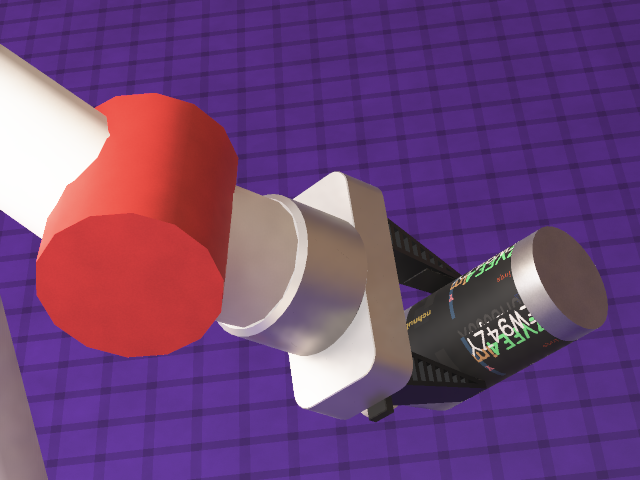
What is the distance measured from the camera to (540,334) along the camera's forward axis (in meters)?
0.901

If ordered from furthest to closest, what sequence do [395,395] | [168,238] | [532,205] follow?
[532,205] > [395,395] > [168,238]

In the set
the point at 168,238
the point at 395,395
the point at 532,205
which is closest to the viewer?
the point at 168,238

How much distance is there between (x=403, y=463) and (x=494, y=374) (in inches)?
18.29

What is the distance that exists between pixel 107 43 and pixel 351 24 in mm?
274

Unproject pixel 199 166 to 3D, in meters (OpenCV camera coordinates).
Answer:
(-0.055, -0.034, 0.794)

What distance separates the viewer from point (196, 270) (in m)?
0.768

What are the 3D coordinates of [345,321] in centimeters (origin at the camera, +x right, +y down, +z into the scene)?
(1.3, 4.0, 85.4)

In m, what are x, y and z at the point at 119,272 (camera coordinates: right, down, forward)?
(-0.089, 0.014, 0.770)

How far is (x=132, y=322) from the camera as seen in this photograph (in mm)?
788

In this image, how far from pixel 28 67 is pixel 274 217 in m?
0.136

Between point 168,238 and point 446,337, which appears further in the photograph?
point 446,337

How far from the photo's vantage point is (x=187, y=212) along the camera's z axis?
0.765 meters

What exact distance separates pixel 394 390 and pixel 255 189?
0.844m

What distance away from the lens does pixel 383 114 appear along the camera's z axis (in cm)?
176.4

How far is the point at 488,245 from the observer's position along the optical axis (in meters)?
1.582

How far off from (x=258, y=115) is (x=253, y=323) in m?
0.963

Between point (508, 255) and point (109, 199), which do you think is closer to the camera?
point (109, 199)

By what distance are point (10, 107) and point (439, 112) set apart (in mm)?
999

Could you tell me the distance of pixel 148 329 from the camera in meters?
0.791

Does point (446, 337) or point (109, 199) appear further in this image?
point (446, 337)

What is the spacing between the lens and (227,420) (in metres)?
1.443

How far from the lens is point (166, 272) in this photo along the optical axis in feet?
2.522
